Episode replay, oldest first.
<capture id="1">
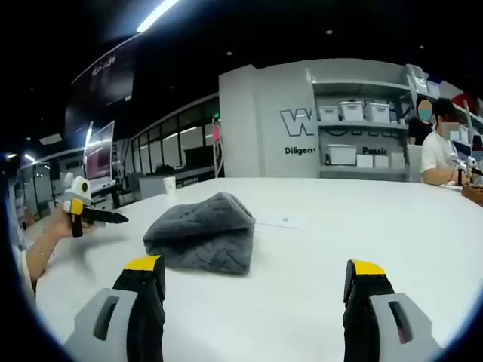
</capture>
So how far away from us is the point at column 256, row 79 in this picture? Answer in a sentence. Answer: Relative to the camera, the point at column 256, row 79 sits at a depth of 241 centimetres.
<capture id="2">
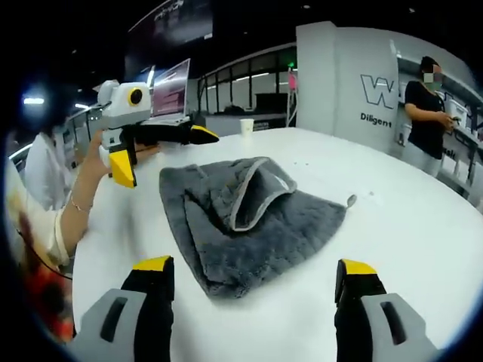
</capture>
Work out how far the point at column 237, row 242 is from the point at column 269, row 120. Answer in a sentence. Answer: The distance separating the point at column 237, row 242 and the point at column 269, row 120 is roughly 259 centimetres.
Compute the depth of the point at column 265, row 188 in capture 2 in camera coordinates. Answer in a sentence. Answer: From the lens, the point at column 265, row 188 in capture 2 is about 22 centimetres away.
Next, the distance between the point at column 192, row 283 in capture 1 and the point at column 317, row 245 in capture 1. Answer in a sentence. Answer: The distance separating the point at column 192, row 283 in capture 1 and the point at column 317, row 245 in capture 1 is roughly 21 centimetres.
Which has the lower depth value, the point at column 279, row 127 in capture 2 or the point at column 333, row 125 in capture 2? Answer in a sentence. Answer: Looking at the point at column 279, row 127 in capture 2 and the point at column 333, row 125 in capture 2, the camera sits closer to the point at column 333, row 125 in capture 2.
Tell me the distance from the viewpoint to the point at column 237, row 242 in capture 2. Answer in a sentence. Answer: The point at column 237, row 242 in capture 2 sits 16 centimetres from the camera.
